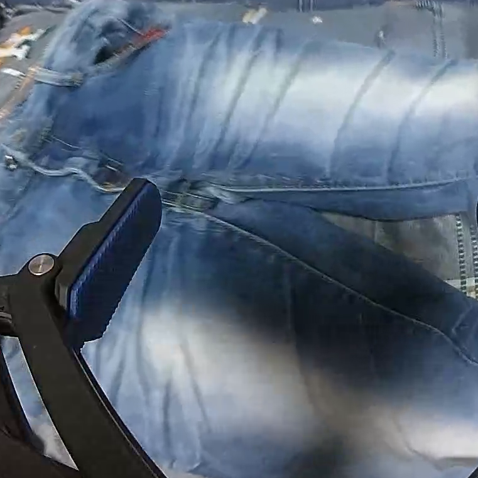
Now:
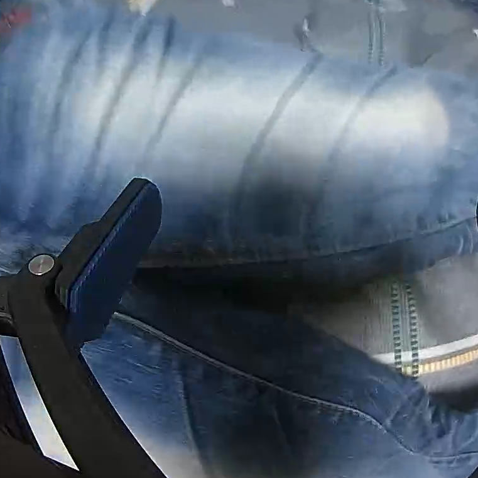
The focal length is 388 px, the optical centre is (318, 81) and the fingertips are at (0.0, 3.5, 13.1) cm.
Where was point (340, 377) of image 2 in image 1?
[415, 293]
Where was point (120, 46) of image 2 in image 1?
[244, 46]
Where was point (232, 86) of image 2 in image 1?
[329, 73]
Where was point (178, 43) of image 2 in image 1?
[286, 43]
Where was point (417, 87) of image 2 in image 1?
[472, 73]
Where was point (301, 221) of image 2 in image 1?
[384, 165]
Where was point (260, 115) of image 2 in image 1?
[350, 93]
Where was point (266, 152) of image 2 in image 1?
[354, 119]
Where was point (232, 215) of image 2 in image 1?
[331, 164]
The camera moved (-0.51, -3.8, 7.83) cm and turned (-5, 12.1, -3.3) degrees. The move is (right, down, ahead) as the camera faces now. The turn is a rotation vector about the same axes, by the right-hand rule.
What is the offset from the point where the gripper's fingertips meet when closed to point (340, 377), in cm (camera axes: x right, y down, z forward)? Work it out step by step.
In image 1: (415, 293)
Lens distortion: too large to triangulate
Estimated depth ≈ 16.2 cm
Right of the camera ≈ 1.2 cm
Down from the camera ≈ 15.8 cm
From the fingertips = (right, down, depth) − fingertips = (1.2, 15.8, 16.2) − (0.0, 3.5, 13.1) = (1.2, 12.3, 3.1) cm
Between the fingers? no
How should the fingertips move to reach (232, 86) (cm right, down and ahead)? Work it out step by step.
In image 1: (329, 73)
Lens distortion: small
With the camera's turn undone = (329, 73) rotated by (5, -12.1, 3.3) degrees = (248, 37)
Shift in y = 37 − 86 = -49 px
Pixels from centre = 37 − 81 = -44 px
Depth = (focal length × move down − pixels from centre × move ahead) / shift = (388 × (-3.8) − (-44) × 7.83) / (-49) = (-1474.4 − (-344.52)) / (-49) = -1129.88 / (-49) = 23.1 cm
Right of the camera = (x − centre x) × depth / focal length = (232 − 318) × 23.1 / 388 = -5.1 cm
Down from the camera = (y − centre y) × depth / focal length = (86 − 81) × 23.1 / 388 = 0.3 cm
From the fingertips = (right, down, depth) − fingertips = (-5.1, 0.3, 23.1) − (0.0, 3.5, 13.1) = (-5.1, -3.2, 10.0) cm
Between the fingers? no
